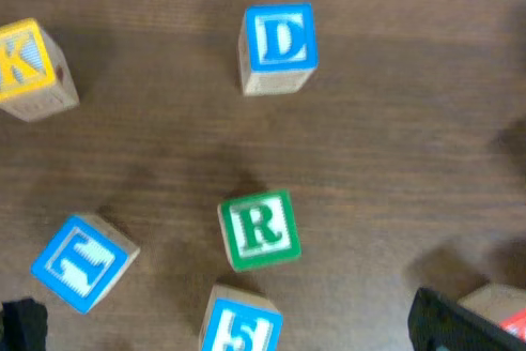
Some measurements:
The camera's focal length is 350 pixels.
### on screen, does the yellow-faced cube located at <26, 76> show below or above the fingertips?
above

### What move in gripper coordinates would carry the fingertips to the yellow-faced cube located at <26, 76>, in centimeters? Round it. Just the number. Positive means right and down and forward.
-8, -5, 9

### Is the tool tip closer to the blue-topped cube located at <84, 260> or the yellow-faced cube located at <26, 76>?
blue-topped cube

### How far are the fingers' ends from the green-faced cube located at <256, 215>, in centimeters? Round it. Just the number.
6

